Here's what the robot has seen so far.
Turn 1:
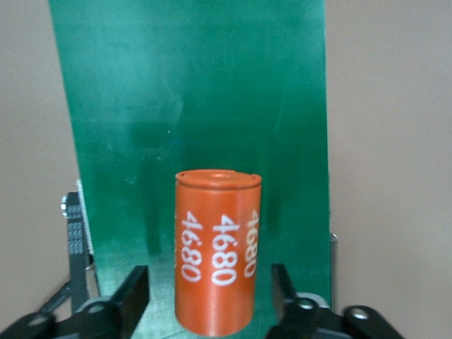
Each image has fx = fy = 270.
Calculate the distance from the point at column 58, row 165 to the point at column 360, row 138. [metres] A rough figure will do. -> Roughly 0.26 m
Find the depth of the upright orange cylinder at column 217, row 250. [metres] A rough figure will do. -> Roughly 0.12 m
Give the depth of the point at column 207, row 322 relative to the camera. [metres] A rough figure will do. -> Roughly 0.13 m
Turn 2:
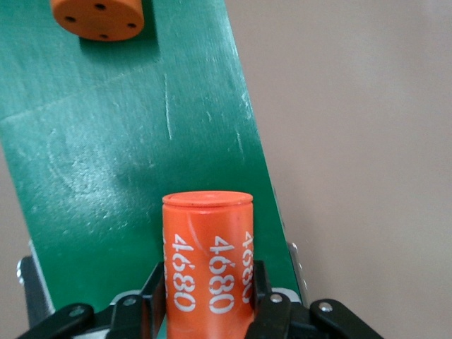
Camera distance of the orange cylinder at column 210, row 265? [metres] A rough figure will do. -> Roughly 0.12 m
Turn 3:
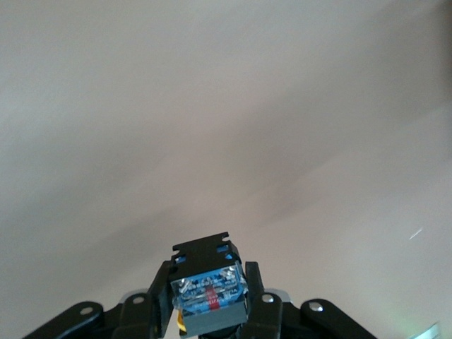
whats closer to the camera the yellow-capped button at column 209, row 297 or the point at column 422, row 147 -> The yellow-capped button at column 209, row 297
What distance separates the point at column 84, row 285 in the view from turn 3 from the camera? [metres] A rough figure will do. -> Roughly 0.26 m
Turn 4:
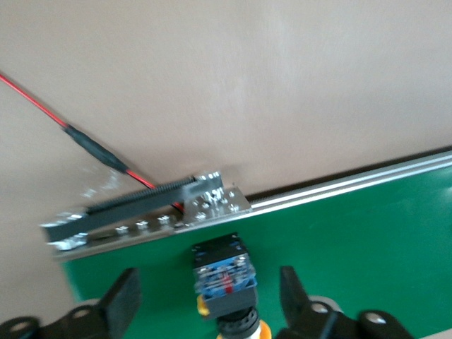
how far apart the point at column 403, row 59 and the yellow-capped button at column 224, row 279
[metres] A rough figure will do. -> Roughly 0.26 m
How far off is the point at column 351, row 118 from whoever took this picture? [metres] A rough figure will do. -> Roughly 0.26 m
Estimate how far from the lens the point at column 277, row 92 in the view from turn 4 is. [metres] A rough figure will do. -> Roughly 0.24 m
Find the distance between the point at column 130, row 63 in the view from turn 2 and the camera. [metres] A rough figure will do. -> Roughly 0.16 m
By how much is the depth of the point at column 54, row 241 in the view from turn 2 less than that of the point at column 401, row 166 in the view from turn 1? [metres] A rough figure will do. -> 0.10 m
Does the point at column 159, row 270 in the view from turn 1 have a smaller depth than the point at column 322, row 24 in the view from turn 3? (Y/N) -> Y
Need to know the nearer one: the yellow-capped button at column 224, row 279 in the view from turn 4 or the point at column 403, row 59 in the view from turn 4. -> The yellow-capped button at column 224, row 279 in the view from turn 4
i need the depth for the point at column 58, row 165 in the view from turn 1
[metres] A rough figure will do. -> Roughly 0.22 m
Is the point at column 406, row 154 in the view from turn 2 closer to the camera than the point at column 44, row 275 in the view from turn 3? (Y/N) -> N
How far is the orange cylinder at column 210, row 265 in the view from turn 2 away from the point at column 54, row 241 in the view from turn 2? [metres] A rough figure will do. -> Roughly 0.10 m
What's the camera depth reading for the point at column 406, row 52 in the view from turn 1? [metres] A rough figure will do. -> Roughly 0.24 m
